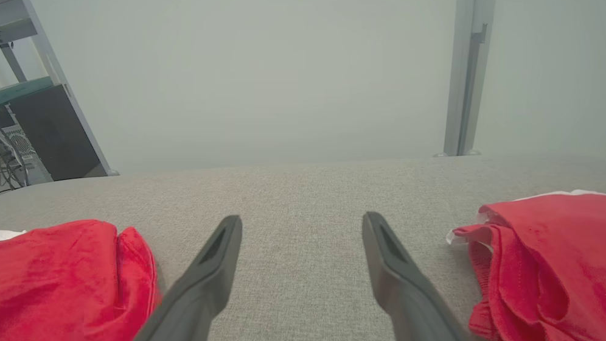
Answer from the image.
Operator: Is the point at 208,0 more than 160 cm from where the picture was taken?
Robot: No.
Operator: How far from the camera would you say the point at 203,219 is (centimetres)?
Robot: That's 33.6 cm.
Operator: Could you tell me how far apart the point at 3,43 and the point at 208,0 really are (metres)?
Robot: Straight line: 1.601 m.
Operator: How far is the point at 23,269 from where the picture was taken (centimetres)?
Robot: It's about 24.9 cm away.
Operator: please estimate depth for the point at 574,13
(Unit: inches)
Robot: The depth is 22.2 in.
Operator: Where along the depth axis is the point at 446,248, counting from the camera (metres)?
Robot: About 0.249 m.
